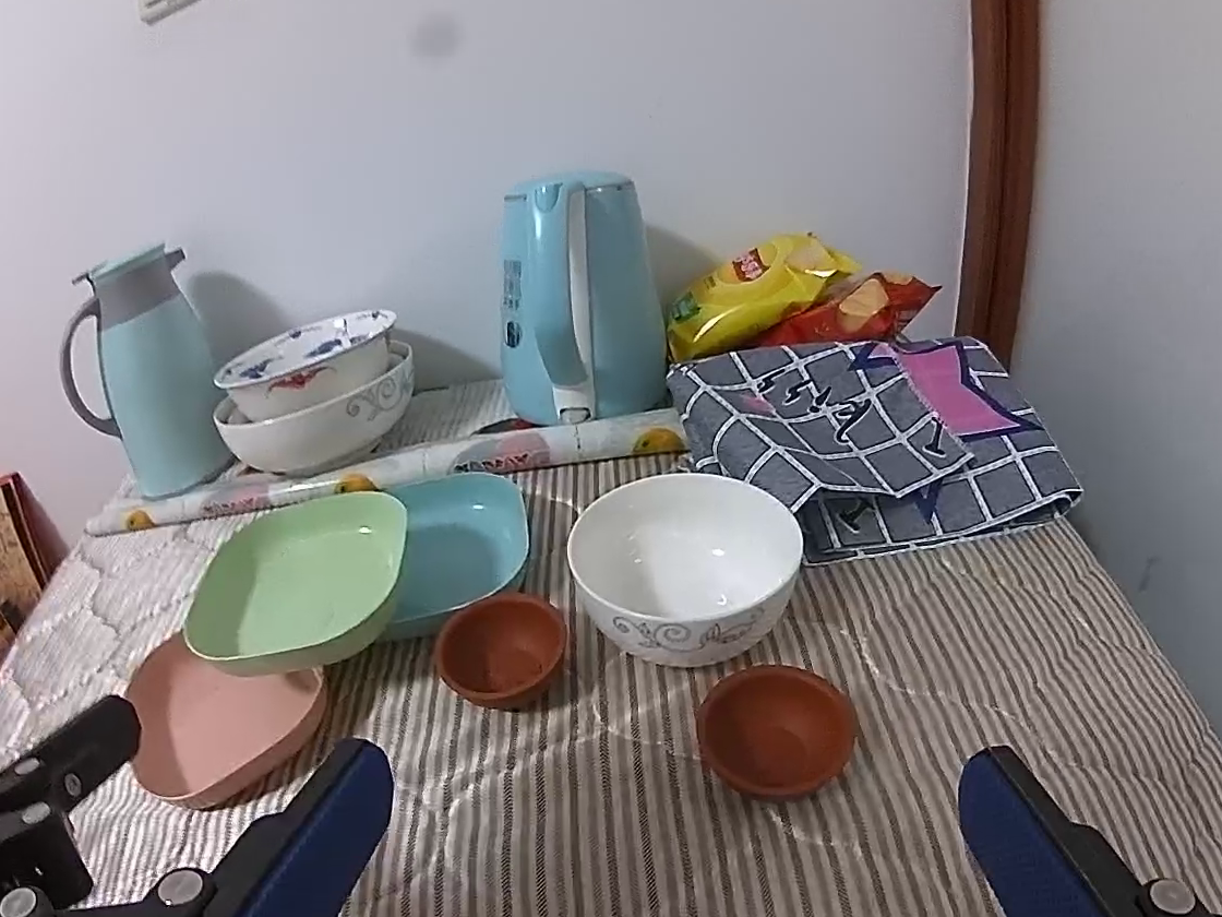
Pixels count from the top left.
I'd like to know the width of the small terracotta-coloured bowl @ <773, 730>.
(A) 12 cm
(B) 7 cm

(B) 7 cm

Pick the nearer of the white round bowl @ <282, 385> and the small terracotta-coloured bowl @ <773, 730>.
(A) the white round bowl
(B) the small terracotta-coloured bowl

(B) the small terracotta-coloured bowl

